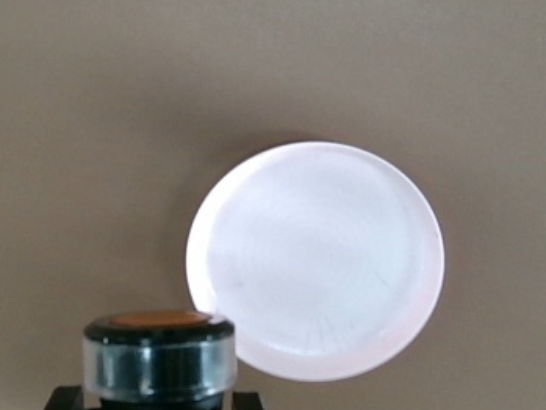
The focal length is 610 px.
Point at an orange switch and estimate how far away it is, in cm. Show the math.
Location: (160, 377)
Edges: (83, 359), (237, 359)
Size in the image = 237 − 83 = 154 px
Actual size ≈ 3.6 cm
Distance from the camera = focal length × actual size ÷ size in the image = 610 × 3.6 ÷ 154 = 14.3 cm
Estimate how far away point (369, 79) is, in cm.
41.6
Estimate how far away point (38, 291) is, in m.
0.491
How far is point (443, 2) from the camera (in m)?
0.397
